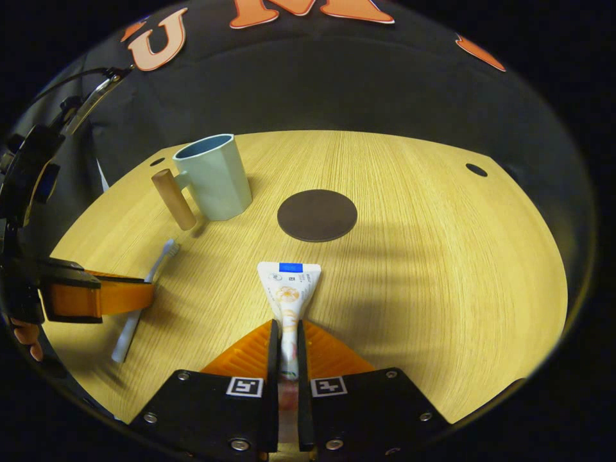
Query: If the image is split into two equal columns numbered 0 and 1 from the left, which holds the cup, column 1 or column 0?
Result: Column 0
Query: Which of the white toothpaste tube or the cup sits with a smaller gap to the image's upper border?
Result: The cup
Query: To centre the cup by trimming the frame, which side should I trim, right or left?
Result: Right
